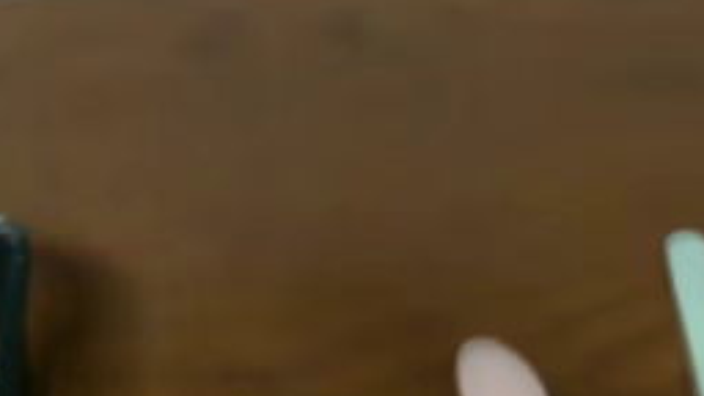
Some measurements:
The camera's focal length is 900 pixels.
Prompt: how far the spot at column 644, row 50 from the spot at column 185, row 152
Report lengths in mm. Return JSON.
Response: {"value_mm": 279}

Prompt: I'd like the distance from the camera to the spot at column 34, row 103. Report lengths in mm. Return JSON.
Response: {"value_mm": 488}

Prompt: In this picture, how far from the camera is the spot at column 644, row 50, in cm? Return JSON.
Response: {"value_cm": 55.0}

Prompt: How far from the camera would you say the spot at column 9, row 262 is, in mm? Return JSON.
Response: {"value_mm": 305}

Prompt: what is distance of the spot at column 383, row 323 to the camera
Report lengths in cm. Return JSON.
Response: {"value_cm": 39.8}

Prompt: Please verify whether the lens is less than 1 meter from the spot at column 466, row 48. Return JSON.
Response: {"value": true}

